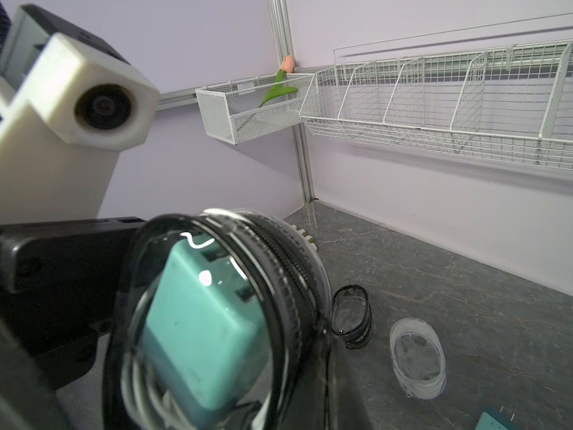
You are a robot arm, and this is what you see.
[request] Which has the lower depth value, the spot at column 409, row 50 or the spot at column 383, row 268?
[reply] The spot at column 409, row 50
[request] Let me know the depth of the spot at column 330, row 364.
[reply] 0.079 m
[request] The spot at column 568, row 132 and the spot at column 375, row 0: which of them is farther from the lens?
[reply] The spot at column 375, row 0
[request] Depth-wise, which is further back, the spot at column 47, row 160 or the spot at column 185, row 100?
[reply] The spot at column 185, row 100
